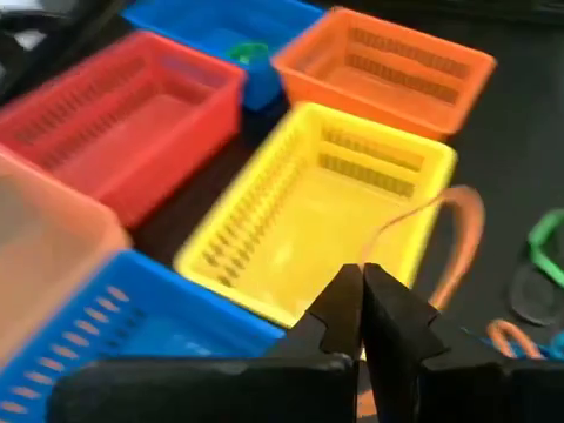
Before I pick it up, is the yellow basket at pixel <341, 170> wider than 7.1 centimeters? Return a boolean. True
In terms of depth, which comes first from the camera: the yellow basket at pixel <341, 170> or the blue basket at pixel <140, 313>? blue basket
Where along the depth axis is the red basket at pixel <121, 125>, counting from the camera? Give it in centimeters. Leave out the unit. 33.1
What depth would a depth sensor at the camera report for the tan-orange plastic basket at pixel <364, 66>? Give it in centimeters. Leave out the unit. 37.8
